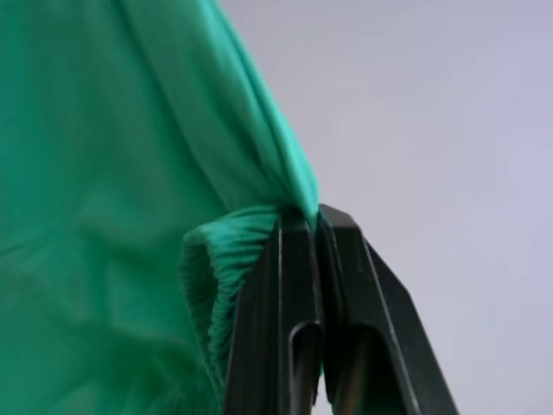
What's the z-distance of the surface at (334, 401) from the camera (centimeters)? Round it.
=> Roughly 7 cm from the viewpoint.
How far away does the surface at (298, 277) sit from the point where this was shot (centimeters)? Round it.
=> Looks like 6 cm.
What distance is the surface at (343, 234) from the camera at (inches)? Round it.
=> Somewhere near 3 in.
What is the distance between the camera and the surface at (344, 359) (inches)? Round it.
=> It's 3 in away.
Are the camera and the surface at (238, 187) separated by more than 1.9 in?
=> Yes
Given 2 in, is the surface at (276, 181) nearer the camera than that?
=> No
